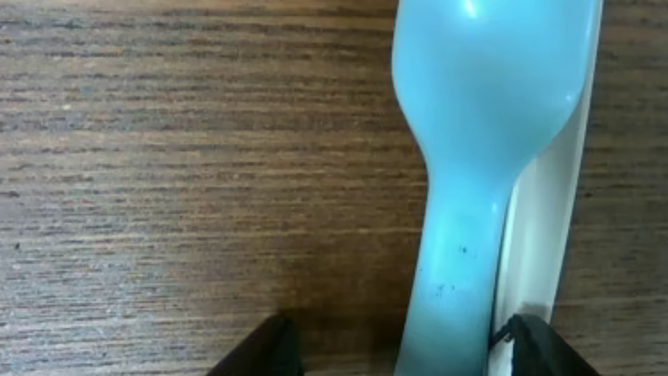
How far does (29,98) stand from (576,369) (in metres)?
0.08

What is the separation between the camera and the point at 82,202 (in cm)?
9.3

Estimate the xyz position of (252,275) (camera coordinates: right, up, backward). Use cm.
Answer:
(-1.3, -1.4, -9.8)

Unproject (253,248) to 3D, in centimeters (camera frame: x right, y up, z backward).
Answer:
(-1.2, -0.9, -9.6)

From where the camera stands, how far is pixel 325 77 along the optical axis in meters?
0.09

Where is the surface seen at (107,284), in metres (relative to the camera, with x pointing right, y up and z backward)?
(-0.035, -0.015, -0.098)

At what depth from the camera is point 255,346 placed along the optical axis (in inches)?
3.28

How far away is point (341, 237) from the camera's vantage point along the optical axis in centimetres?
9.6

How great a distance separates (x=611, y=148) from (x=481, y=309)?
3.4cm

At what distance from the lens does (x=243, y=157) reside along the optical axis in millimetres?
91

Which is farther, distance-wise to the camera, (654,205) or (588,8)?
(654,205)

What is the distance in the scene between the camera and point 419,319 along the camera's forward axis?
0.305 ft

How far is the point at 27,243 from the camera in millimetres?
95

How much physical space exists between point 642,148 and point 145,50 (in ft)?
0.26

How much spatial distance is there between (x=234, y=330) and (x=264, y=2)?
0.177 ft

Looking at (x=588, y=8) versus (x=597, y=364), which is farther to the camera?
(x=597, y=364)

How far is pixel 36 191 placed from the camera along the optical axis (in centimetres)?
9.2

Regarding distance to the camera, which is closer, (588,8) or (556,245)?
(588,8)

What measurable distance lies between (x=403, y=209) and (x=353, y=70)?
24 millimetres

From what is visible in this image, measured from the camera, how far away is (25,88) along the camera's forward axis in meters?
0.09
